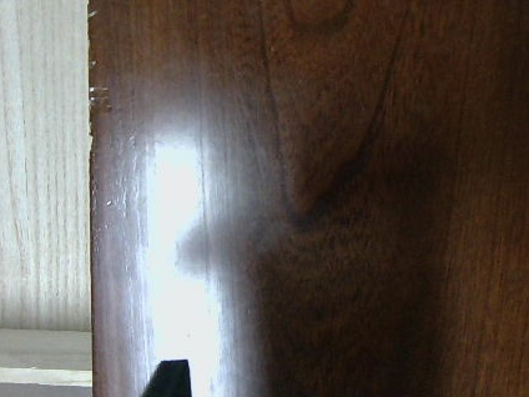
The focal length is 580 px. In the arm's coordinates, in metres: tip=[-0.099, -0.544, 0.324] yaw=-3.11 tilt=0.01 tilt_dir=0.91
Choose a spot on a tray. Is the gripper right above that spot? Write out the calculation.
Tray: at (8, 109)
Going straight down, the gripper lands at: (345, 253)
Gap right in the picture ~ -0.270 m
Gap up in the picture ~ 0.067 m
Picture right, in the arm's axes = (cos(yaw), sin(yaw)) = (cos(-3.11), sin(-3.11)) = (-1.000, -0.032)
Picture up, in the arm's axes = (-sin(yaw), cos(yaw)) = (0.032, -1.000)
Move = gap right * picture right + gap up * picture up = -0.270 * (-1.000, -0.032) + 0.067 * (0.032, -1.000) = (0.272, -0.058) m
Target = tip + move = (-0.099, -0.544) + (0.272, -0.058) = (0.173, -0.602) m
Length of the move = sqrt(0.272**2 + (-0.058)**2) = 0.278 m
Lined up (within 0.02 m)? 0.278 >= 0.02, so no
